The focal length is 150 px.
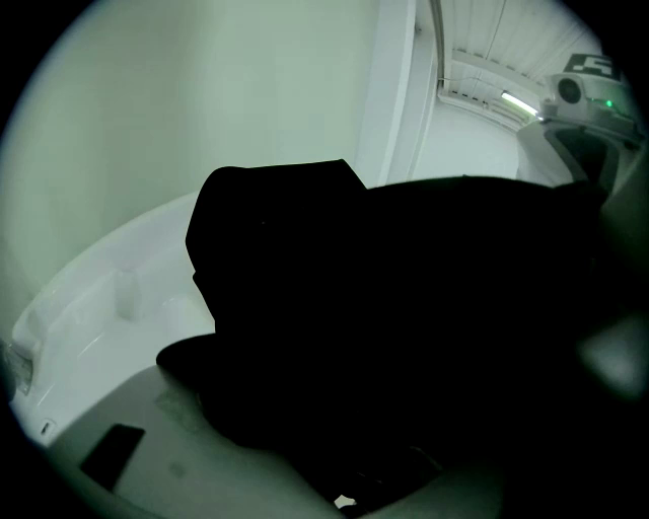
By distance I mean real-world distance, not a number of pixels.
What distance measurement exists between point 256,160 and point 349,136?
1.904 ft

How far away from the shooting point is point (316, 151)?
56.2 cm

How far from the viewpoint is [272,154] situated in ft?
1.343

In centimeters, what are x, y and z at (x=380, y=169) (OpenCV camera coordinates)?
(33.3, -53.6, 81.4)

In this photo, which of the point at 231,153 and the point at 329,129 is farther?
the point at 329,129

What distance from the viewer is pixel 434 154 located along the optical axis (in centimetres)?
195.6

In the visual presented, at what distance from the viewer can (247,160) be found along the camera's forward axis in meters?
0.356

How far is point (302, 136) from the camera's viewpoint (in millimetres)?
462

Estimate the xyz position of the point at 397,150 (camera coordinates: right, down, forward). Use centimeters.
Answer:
(76.2, -115.5, 134.2)

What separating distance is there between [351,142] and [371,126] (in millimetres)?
169

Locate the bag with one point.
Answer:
(385,334)

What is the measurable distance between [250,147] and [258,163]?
5.4 cm

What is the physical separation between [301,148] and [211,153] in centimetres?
33.1

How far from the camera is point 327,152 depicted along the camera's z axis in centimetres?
61.5

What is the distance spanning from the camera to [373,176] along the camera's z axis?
85.5 cm

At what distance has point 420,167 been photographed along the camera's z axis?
6.963 feet
